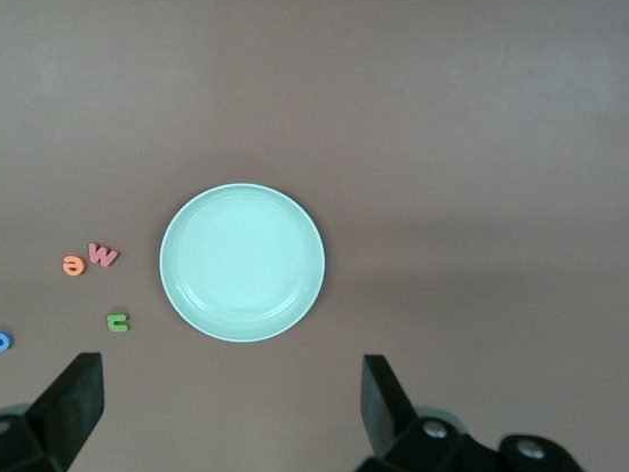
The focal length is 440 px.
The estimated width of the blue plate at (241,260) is 199 mm.
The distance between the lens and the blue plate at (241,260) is 556 mm.
